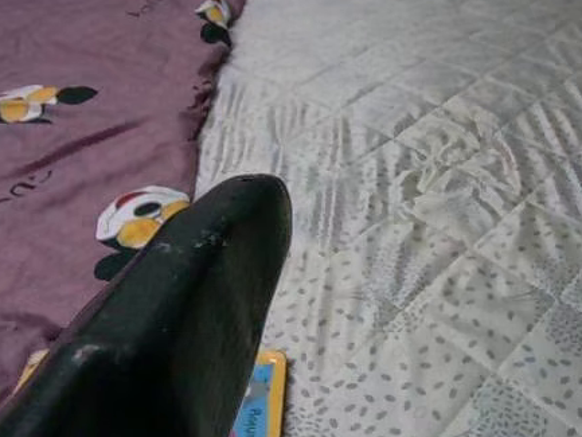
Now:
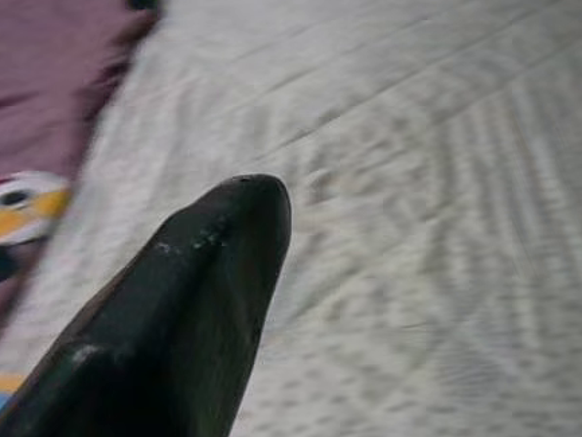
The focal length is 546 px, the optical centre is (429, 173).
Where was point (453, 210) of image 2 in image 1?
[535, 196]
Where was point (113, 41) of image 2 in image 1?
[198, 70]
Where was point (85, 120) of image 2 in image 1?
[190, 140]
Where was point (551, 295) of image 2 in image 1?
out of view
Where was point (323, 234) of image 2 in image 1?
[422, 224]
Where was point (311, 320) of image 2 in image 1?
[430, 295]
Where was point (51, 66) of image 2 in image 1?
[150, 96]
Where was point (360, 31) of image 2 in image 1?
[417, 48]
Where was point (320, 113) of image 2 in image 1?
[396, 121]
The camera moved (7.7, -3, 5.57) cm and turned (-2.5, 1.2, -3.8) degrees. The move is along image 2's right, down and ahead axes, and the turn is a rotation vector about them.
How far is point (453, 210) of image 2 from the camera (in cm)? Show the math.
Same point in image 1: (535, 196)
Lens distortion: small
With the camera's turn undone = (535, 196) rotated by (2.5, -1.2, 3.8) degrees = (522, 179)
Disparity in x = 522 - 453 = 69 px
Pixels from centre = 522 - 429 = 93 px
Depth = (focal length * move right - pixels from centre * move ahead) / disparity = (546 * 7.7 - 93 * 5.57) / 69 = (4204.2 - 518.01) / 69 = 3686.19 / 69 = 53.4 cm
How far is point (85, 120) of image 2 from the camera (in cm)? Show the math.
Same point in image 1: (190, 140)
Lens distortion: small
With the camera's turn undone = (190, 140) rotated by (2.5, -1.2, 3.8) degrees = (179, 99)
Disparity in x = 179 - 85 = 94 px
Pixels from centre = 179 - 429 = -250 px
Depth = (focal length * move right - pixels from centre * move ahead) / disparity = (546 * 7.7 - (-250) * 5.57) / 94 = (4204.2 - (-1392.5)) / 94 = 5596.7 / 94 = 59.5 cm
